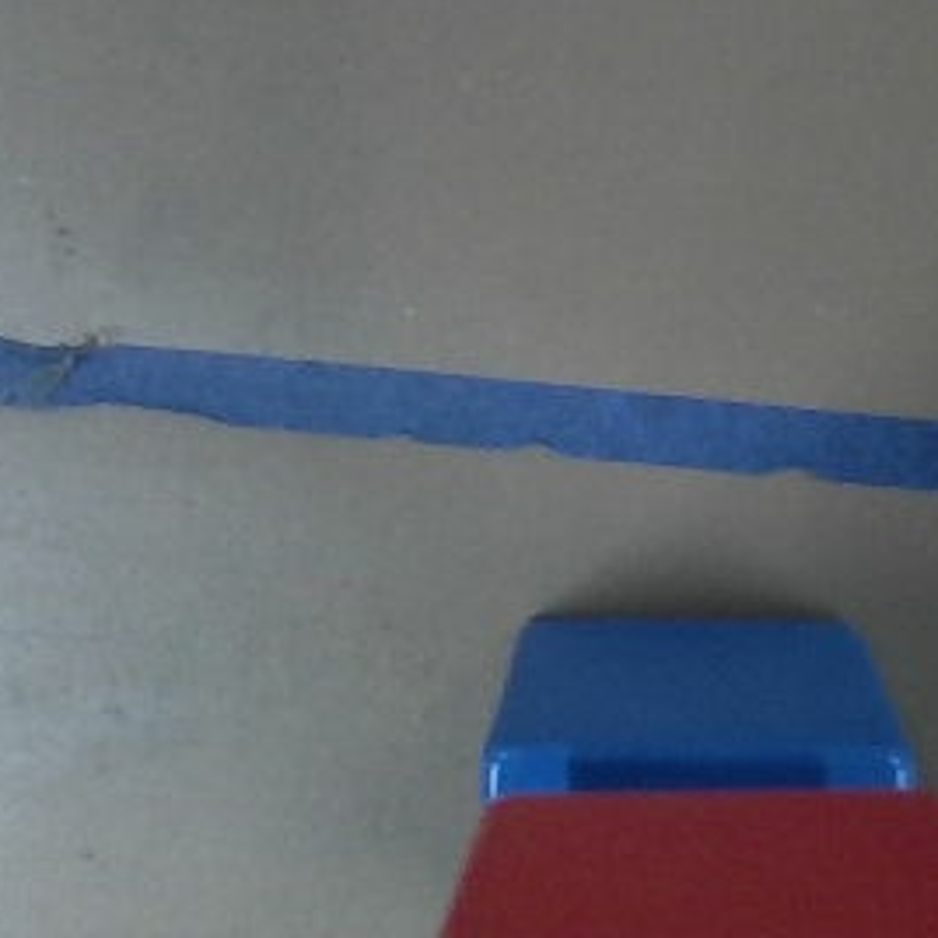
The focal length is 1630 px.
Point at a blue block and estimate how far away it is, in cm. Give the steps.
Location: (617, 705)
Edge pixels: (499, 710), (888, 700)
Size in the image = sqrt((888 - 499)^2 + (710 - 700)^2) = 389 px
Actual size ≈ 4.7 cm
Depth = focal length * actual size / size in the image = 1630 * 4.7 / 389 = 19.7 cm
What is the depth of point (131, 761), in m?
0.238
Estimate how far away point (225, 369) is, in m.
0.221
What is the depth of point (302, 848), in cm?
24.2
